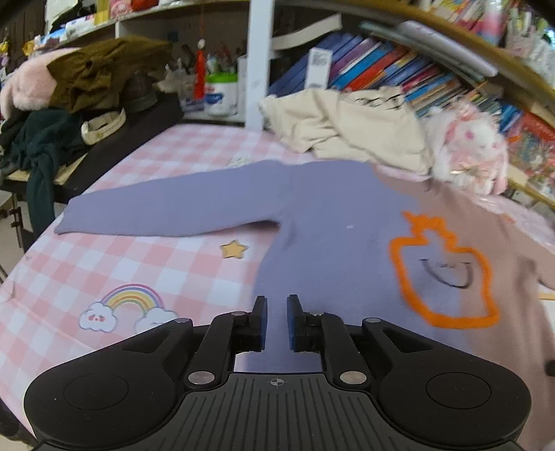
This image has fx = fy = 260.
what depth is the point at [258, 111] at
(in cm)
47.5 centimeters
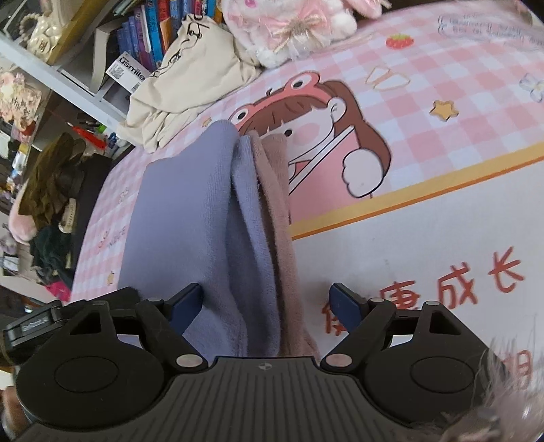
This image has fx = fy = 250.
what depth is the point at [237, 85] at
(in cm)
35.0 centimeters
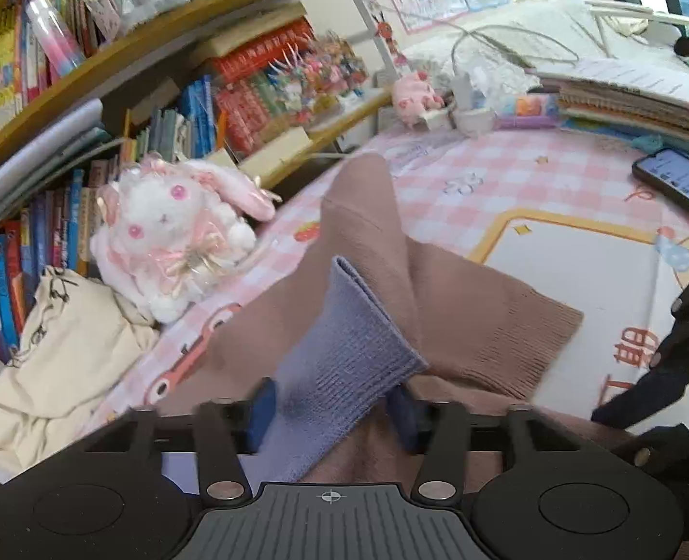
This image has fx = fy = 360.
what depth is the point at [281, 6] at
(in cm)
49.9 centimeters
